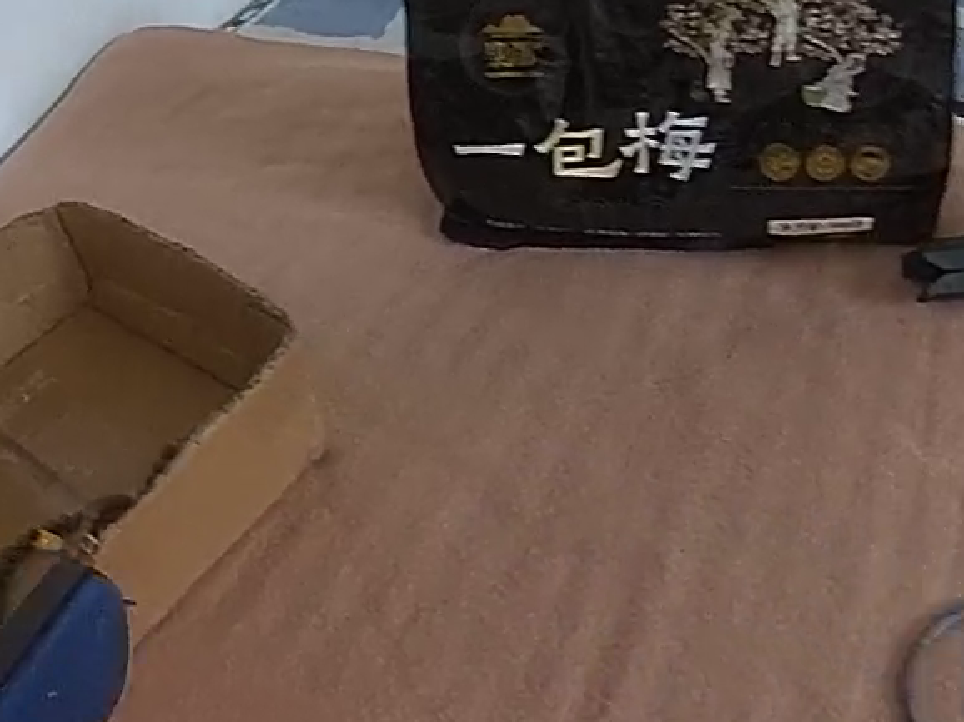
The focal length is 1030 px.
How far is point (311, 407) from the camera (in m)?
0.367
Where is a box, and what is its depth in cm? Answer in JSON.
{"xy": [75, 362], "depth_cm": 42.1}
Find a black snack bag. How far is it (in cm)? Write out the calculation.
Pixel: (612, 84)
Opposite edges: (409, 81), (951, 81)
Span in pixels = 951 - 409 = 542 px
True span ≈ 23.0 cm
Depth = focal length · true span / span in pixels = 1030 · 23.0 / 542 = 43.7 cm
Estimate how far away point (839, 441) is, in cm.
37.0
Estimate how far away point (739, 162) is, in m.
0.435
